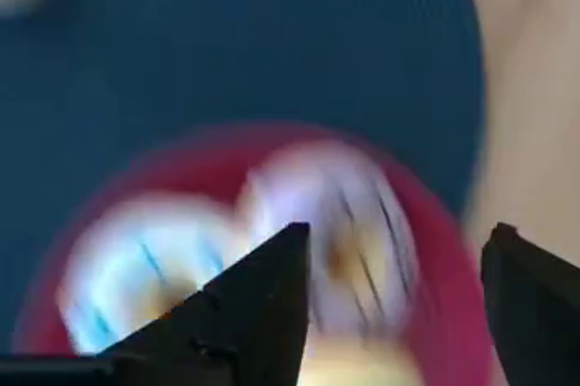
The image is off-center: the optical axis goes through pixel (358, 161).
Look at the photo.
Output the position of the white donut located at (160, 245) minus the position of the fingertips, along camera axes x right, y down, z forward, in meters.
Answer:
[-0.097, 0.018, 0.123]
